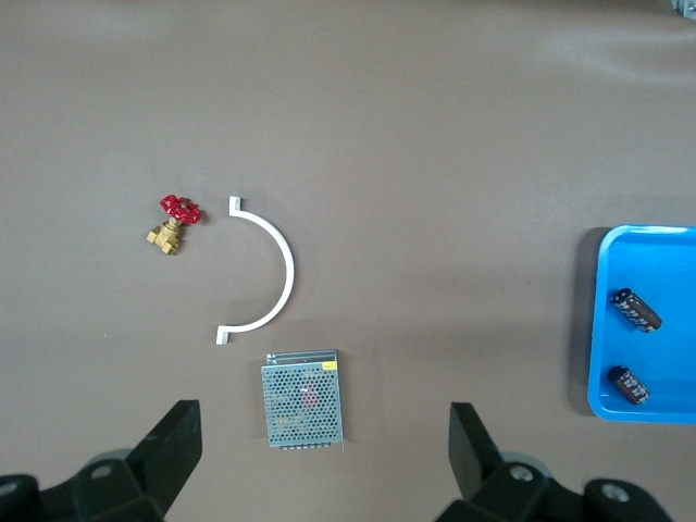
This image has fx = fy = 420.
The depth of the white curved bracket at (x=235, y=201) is 55 centimetres.
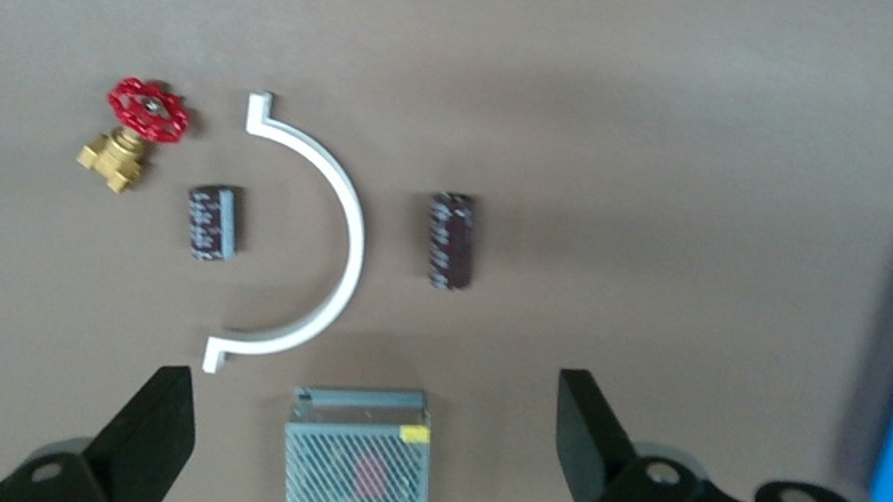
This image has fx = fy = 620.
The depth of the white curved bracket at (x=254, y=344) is 43 centimetres.
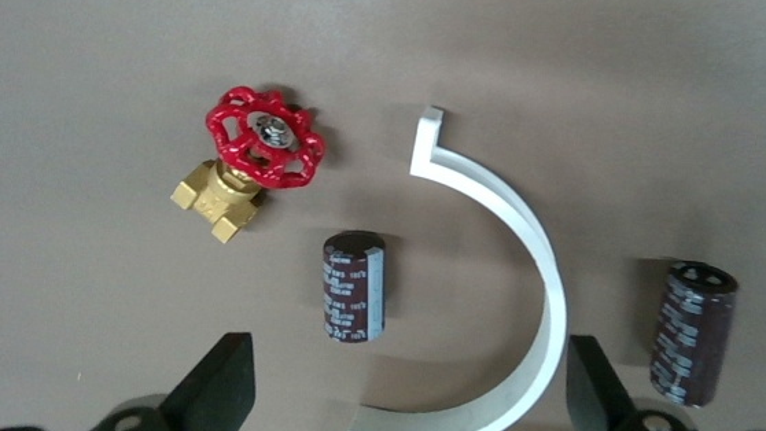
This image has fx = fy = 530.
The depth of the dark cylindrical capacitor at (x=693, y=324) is 24 centimetres.
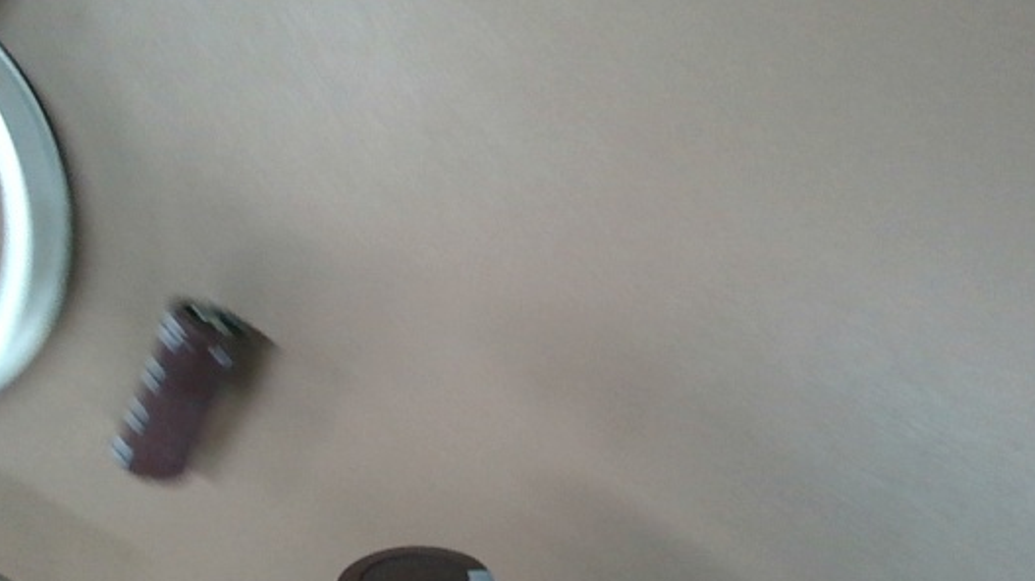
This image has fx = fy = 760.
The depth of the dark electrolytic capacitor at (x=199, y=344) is 26 centimetres.
